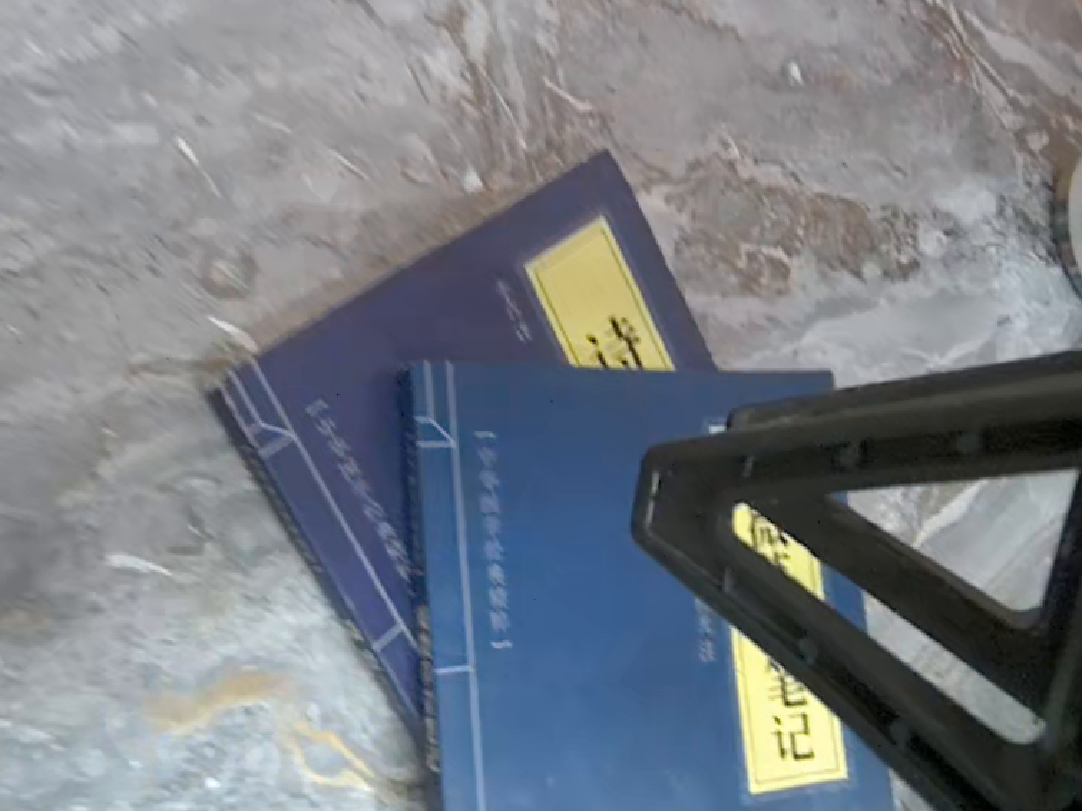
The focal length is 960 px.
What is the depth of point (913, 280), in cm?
34.1
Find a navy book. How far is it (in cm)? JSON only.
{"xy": [667, 810], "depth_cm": 23.8}
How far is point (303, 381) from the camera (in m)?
0.221
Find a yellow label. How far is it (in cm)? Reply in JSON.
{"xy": [579, 278], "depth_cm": 25.6}
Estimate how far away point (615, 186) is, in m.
0.262
